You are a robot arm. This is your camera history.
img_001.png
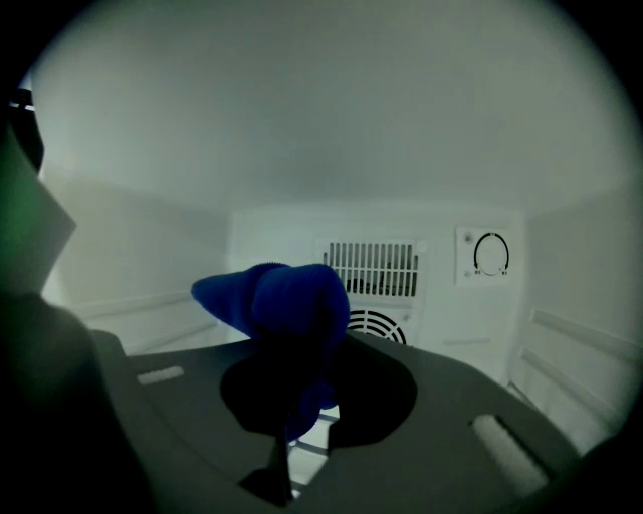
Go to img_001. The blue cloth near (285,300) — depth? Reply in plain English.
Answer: It's 71 millimetres away.
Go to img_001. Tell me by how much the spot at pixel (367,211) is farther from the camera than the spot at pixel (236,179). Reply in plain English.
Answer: Something like 34 millimetres.
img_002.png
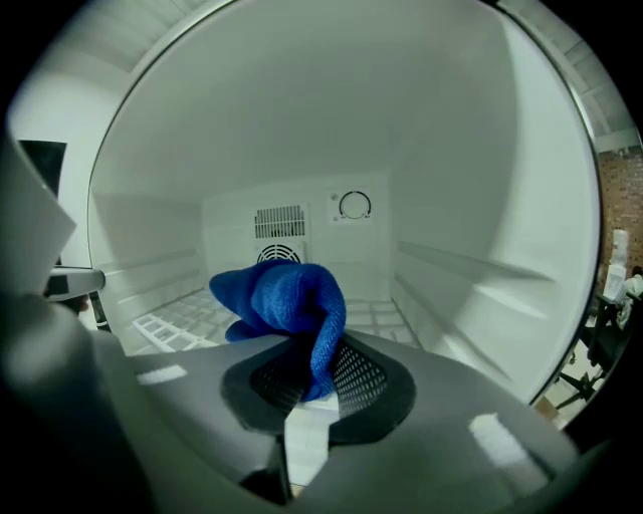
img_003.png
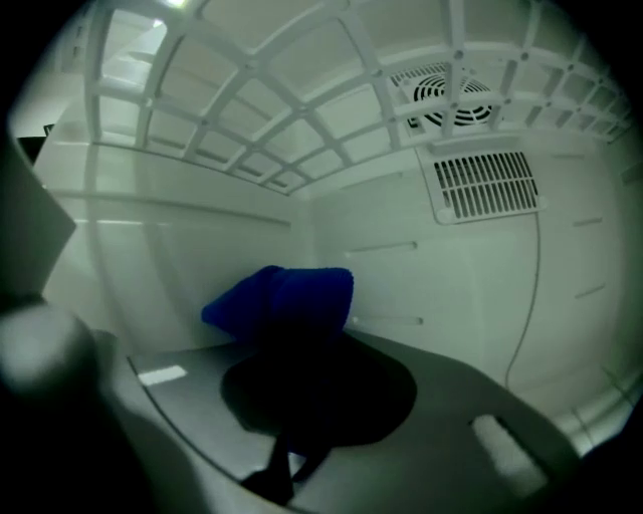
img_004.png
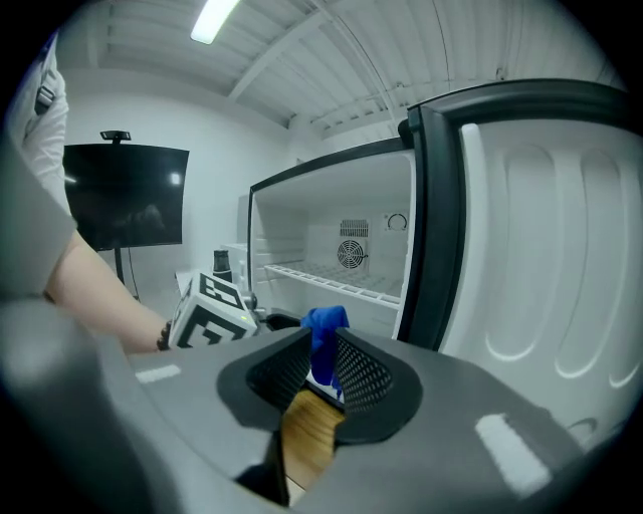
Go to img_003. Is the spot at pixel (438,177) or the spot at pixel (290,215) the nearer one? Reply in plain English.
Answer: Looks like the spot at pixel (438,177).
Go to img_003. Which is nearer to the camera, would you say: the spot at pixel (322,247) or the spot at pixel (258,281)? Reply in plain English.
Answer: The spot at pixel (258,281) sits closer.
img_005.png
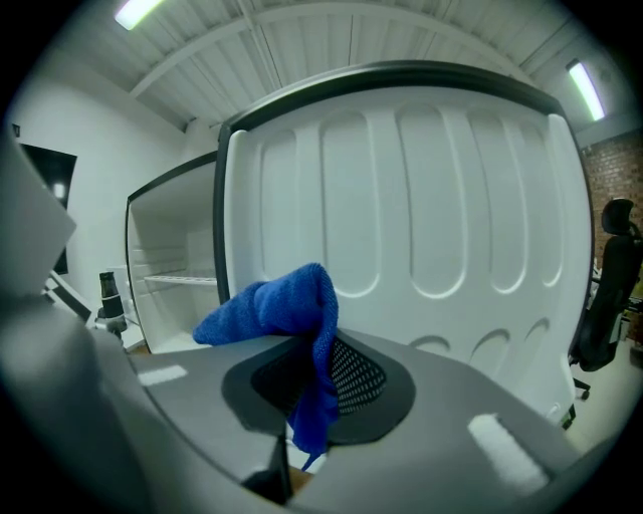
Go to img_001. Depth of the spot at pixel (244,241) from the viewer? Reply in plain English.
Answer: It's about 169 millimetres away.
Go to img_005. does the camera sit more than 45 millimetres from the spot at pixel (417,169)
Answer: yep
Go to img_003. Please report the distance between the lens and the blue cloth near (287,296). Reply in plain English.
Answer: I'd estimate 89 millimetres.
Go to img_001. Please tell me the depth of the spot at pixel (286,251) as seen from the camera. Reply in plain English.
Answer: 155 millimetres from the camera.
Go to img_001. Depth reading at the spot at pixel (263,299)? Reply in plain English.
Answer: Roughly 75 millimetres.
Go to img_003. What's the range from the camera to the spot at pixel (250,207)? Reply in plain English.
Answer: Approximately 106 millimetres.
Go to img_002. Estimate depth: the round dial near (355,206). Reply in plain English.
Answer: Approximately 211 millimetres.
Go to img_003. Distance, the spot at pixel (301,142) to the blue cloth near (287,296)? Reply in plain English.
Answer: Straight line: 168 millimetres.
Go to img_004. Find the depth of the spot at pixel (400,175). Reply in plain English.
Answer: About 190 millimetres from the camera.
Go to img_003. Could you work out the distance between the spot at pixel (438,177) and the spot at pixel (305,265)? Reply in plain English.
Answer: Just about 140 millimetres.
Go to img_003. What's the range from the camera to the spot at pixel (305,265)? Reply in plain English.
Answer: I'd estimate 148 millimetres.
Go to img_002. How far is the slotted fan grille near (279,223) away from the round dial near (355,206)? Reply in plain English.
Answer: Straight line: 120 millimetres.
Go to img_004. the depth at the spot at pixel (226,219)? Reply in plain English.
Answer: The depth is 1493 millimetres.
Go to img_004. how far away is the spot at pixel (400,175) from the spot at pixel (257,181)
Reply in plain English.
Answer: Straight line: 1979 millimetres.
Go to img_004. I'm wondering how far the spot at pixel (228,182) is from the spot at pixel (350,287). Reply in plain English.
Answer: Best guess: 1839 millimetres.
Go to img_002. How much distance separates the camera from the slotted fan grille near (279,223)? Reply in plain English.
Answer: Its depth is about 236 millimetres.
